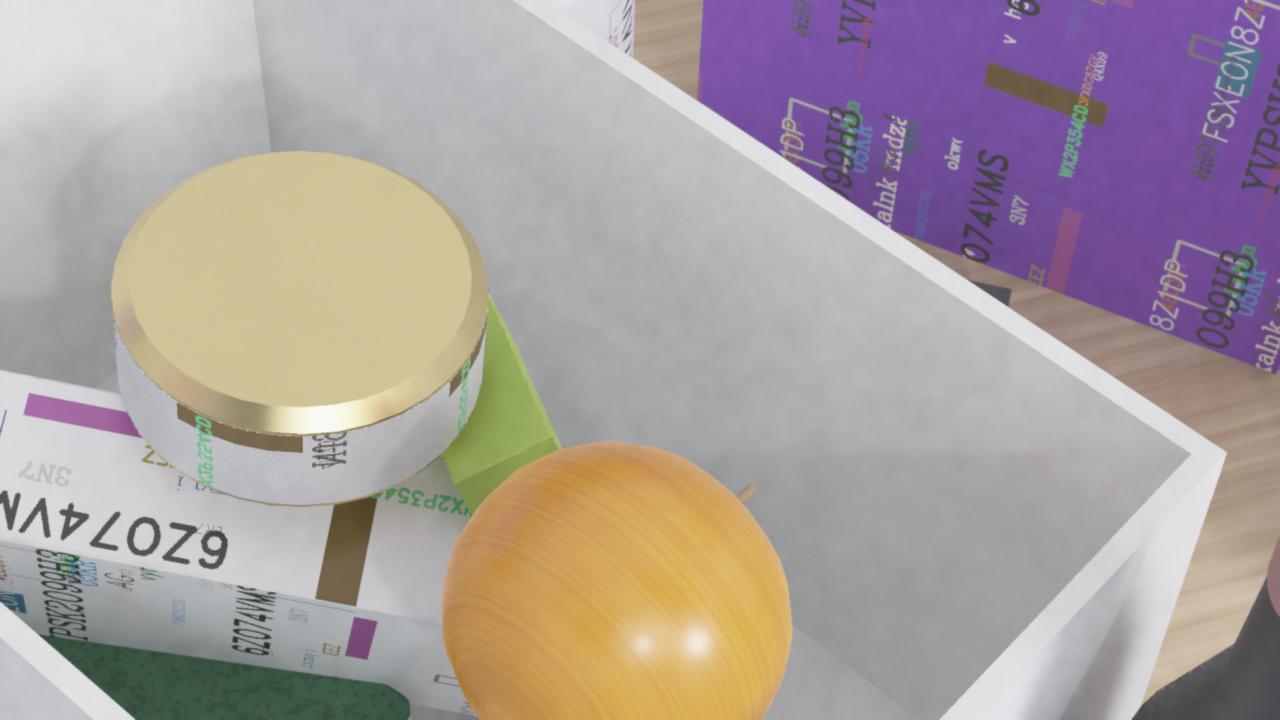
> Range to the can seen at <299, 327> in millimetres? Answer in JSON.
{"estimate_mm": 604}
> Range to the point at <13, 83> in millimetres? Answer in JSON.
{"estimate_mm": 670}
> Range to the point at <1204, 142> in millimetres? Answer in JSON.
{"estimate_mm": 735}
> Range to the point at <172, 121> in millimetres? Answer in JSON.
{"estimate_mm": 730}
